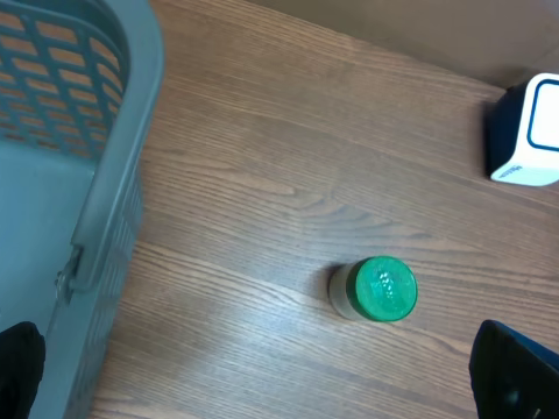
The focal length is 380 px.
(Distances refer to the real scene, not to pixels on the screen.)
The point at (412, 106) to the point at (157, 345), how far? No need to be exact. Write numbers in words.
forty-six centimetres
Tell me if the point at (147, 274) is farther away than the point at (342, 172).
no
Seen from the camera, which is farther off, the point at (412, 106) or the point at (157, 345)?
the point at (412, 106)
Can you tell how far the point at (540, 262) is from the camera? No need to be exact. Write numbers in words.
fifty-three centimetres
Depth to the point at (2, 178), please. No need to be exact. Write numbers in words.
thirty-nine centimetres
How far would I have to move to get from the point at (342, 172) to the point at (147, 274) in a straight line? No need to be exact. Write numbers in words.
twenty-eight centimetres
